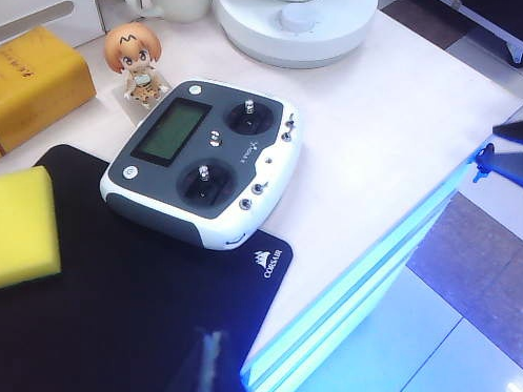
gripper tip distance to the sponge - 36.2 centimeters
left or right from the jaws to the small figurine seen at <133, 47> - left
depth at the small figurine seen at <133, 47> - 46.9 centimeters
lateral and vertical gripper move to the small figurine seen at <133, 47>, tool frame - left 11.6 centimeters, down 6.0 centimeters
